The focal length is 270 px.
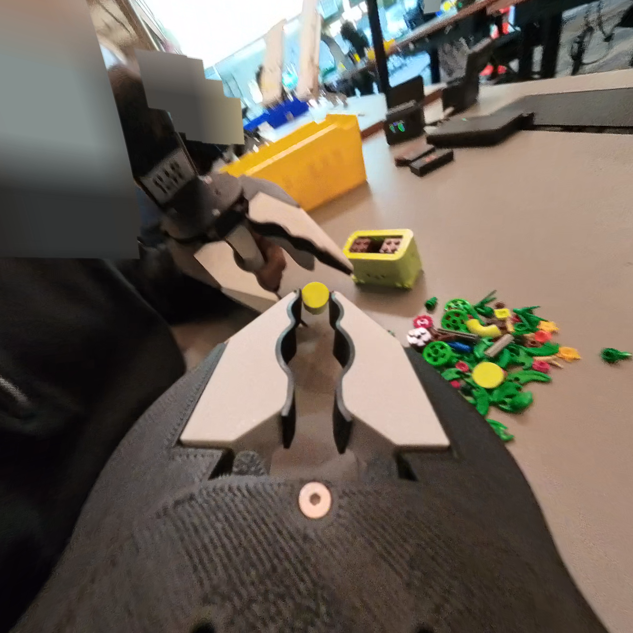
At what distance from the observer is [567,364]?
154 millimetres

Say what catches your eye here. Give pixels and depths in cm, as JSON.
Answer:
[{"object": "yellow bin", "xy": [308, 161], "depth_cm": 43.3}, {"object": "lime box", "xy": [385, 262], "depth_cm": 23.2}]

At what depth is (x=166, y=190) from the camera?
0.212 meters

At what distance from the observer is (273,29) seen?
1.898 m

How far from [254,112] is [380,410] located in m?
5.690

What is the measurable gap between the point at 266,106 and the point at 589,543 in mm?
2810

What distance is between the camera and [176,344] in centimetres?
32.0

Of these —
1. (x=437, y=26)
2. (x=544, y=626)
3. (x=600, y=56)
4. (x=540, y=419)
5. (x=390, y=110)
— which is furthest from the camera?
(x=600, y=56)

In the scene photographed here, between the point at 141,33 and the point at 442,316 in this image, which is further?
the point at 141,33

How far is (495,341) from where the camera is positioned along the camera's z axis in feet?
0.581

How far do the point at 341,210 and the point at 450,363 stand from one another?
1.096 ft

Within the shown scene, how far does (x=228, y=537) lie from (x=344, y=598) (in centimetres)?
2.0

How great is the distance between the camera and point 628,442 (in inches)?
4.81

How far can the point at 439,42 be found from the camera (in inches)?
80.07

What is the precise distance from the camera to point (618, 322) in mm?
159

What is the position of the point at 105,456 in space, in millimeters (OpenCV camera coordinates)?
(-153, 102, 193)

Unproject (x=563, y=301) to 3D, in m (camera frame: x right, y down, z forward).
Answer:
(0.168, -0.010, 0.181)

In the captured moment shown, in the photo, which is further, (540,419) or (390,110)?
(390,110)
